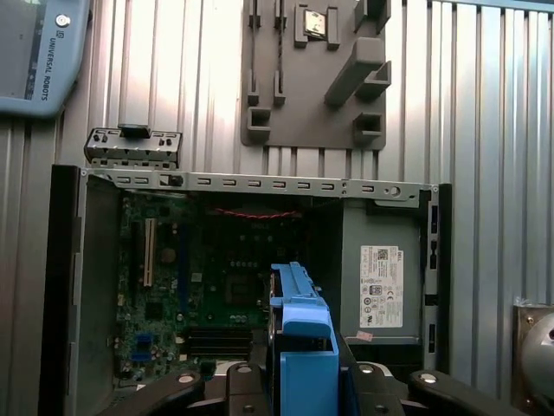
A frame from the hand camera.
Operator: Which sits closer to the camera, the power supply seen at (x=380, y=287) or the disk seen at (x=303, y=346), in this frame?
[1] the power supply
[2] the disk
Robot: [2] the disk
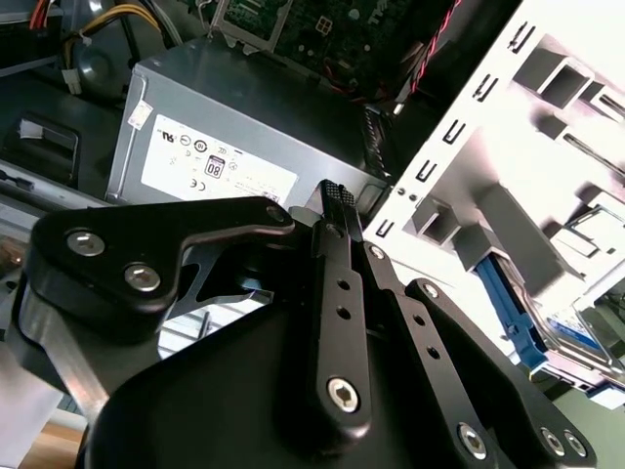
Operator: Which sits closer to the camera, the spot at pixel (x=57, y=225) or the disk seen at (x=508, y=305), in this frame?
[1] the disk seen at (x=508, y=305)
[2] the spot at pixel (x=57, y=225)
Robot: [2] the spot at pixel (x=57, y=225)
